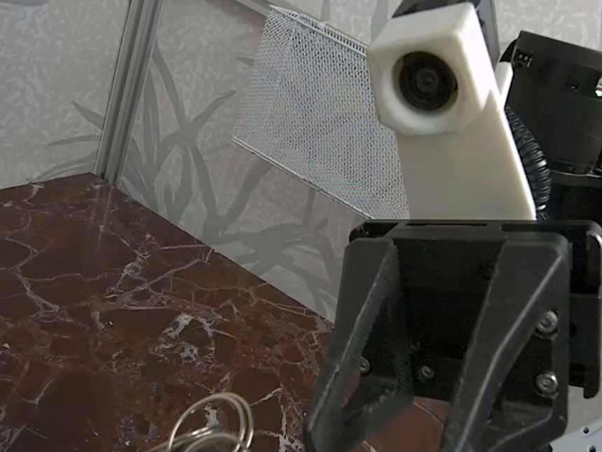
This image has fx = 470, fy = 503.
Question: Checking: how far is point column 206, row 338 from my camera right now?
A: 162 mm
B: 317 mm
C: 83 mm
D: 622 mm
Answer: D

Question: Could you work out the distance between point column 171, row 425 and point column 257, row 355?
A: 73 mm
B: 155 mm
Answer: B

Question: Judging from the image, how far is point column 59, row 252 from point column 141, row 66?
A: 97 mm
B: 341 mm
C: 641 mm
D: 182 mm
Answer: B

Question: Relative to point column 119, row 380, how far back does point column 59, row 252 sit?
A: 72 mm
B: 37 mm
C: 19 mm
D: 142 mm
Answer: D

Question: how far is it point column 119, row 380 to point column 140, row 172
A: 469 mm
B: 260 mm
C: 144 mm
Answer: A

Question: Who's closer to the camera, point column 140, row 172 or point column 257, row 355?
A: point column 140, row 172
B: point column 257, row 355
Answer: B

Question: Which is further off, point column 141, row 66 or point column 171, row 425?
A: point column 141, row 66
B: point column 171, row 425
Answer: A

